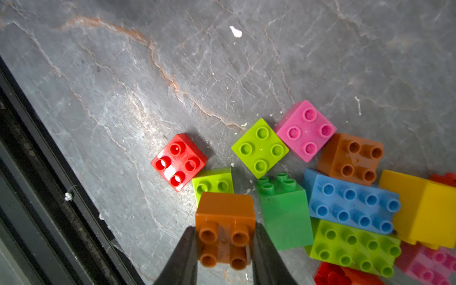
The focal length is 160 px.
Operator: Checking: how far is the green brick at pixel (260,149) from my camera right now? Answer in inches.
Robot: ~4.7 in.
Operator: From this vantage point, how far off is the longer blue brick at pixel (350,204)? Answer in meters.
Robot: ~0.121 m.
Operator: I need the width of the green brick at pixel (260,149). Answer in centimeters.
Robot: ~3.1 cm.
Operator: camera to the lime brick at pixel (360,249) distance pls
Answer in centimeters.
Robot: ~12.4 cm.
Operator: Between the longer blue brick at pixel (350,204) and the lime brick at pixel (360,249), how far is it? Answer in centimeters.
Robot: ~3.5 cm.
